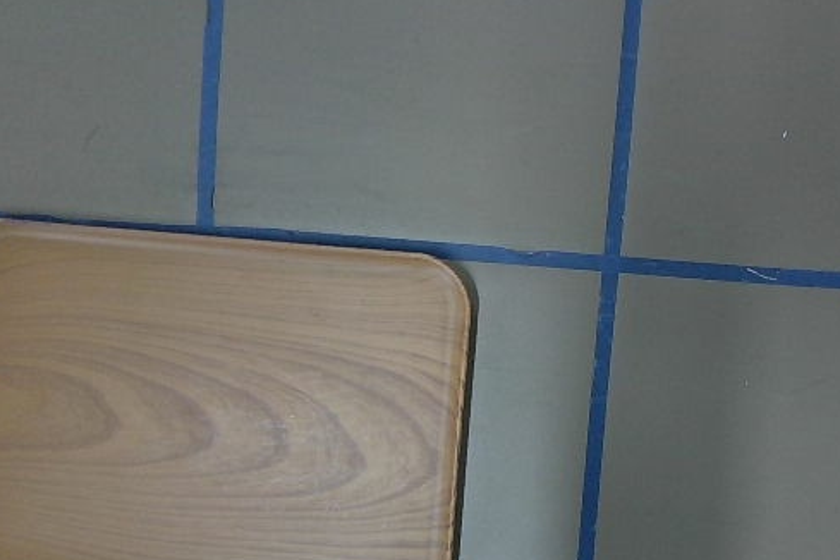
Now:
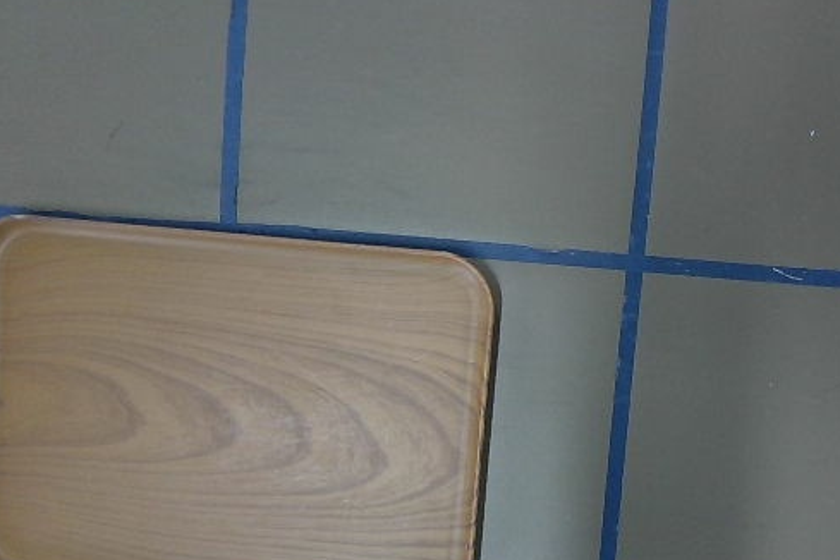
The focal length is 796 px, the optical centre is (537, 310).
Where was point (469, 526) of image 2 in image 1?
[448, 526]
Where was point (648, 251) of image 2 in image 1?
[623, 252]
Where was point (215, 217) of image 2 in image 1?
[192, 220]
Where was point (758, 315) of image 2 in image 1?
[733, 314]
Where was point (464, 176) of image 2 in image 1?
[440, 178]
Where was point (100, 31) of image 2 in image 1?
[75, 35]
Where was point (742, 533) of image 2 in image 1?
[719, 531]
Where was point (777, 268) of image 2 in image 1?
[751, 268]
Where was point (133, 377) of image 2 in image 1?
[109, 380]
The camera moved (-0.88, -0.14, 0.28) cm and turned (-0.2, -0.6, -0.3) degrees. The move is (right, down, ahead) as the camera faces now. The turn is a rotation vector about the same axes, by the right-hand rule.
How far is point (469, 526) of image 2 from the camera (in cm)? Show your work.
Same point in image 1: (448, 526)
Lens distortion: small
Corrected for the turn = (448, 526) rotated by (0.2, 0.6, 0.3) degrees = (455, 522)
Shift in x = 455 - 469 = -14 px
Pixels from centre = 455 - 537 = -82 px
Depth = (focal length * move right - pixels from centre * move ahead) / shift = (796 * (-0.88) - (-82) * 0.28) / (-14) = (-700.48 - (-22.96)) / (-14) = -677.52 / (-14) = 48.4 cm
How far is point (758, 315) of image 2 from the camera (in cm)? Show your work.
Same point in image 1: (733, 314)
Lens distortion: small
Corrected for the turn = (733, 314) rotated by (0.2, 0.6, 0.3) degrees = (742, 312)
Shift in x = 742 - 758 = -16 px
Pixels from centre = 742 - 537 = 205 px
Depth = (focal length * move right - pixels from centre * move ahead) / shift = (796 * (-0.88) - 205 * 0.28) / (-16) = (-700.48 - 57.4) / (-16) = -757.88 / (-16) = 47.4 cm
